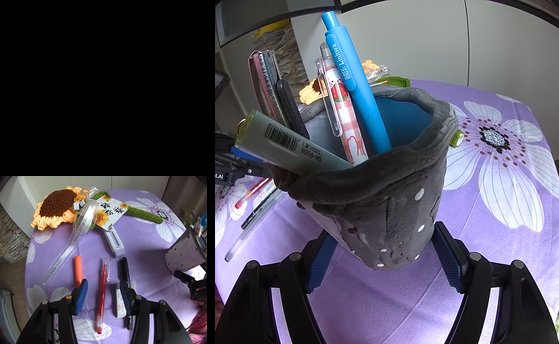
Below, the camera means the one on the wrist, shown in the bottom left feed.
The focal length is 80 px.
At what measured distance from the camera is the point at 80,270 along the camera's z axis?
149 mm

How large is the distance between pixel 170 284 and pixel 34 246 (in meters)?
0.379

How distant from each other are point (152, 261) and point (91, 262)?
129mm

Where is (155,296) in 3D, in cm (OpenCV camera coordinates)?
(10.1, 7.2, 12.8)

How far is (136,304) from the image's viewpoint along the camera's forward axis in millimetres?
71

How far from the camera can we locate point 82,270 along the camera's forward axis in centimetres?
15.6

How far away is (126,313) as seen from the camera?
118 millimetres

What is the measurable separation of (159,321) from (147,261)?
12.8 cm

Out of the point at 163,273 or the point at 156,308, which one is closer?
the point at 156,308

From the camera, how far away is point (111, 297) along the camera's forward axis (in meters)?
0.135

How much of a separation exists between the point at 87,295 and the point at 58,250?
0.123m

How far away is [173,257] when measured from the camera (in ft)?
0.407

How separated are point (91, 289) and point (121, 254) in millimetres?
85

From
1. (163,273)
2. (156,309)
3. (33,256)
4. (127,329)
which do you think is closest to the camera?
(156,309)

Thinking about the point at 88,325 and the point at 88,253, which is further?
the point at 88,253

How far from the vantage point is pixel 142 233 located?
183mm

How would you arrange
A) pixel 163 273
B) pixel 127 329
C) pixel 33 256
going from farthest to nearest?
pixel 33 256 > pixel 163 273 > pixel 127 329

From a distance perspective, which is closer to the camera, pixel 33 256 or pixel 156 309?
pixel 156 309

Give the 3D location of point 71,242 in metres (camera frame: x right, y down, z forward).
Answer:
(-0.072, -0.040, 0.175)

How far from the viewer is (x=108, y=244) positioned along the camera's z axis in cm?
16.8

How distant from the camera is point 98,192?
0.689ft

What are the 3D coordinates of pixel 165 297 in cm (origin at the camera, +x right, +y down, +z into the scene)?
(12.6, 7.8, 12.4)
